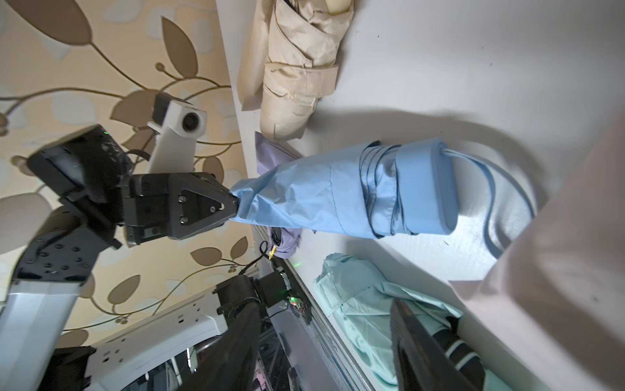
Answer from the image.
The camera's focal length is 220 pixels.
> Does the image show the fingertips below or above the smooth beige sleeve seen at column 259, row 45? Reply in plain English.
The fingertips appear below the smooth beige sleeve seen at column 259, row 45 in the image.
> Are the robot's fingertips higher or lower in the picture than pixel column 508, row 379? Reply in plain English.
In the picture, the robot's fingertips appear higher than pixel column 508, row 379.
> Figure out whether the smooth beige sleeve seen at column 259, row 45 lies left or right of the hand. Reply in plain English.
Aligning the TCP with the smooth beige sleeve seen at column 259, row 45 requires a shift to the left.
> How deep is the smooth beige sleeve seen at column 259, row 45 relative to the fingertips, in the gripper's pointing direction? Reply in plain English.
Counting only the direction the gripper points, the smooth beige sleeve seen at column 259, row 45 is ahead of the jaw tips by 18.0 cm.
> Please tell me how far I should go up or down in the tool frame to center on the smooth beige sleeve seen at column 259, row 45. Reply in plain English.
In the gripper's frame, the vertical correction needed to align with the smooth beige sleeve seen at column 259, row 45 is 11.1 cm up.
